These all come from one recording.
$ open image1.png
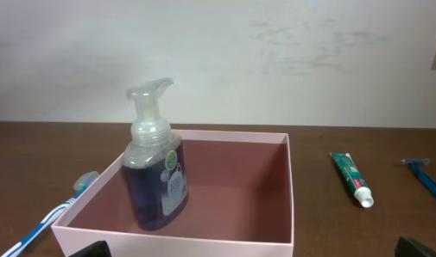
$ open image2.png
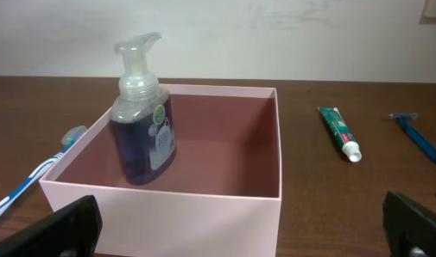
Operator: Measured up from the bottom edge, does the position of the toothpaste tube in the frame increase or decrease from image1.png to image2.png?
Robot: increase
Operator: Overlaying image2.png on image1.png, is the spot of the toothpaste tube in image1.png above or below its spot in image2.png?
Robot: below
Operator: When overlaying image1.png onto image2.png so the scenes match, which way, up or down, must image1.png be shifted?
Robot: up
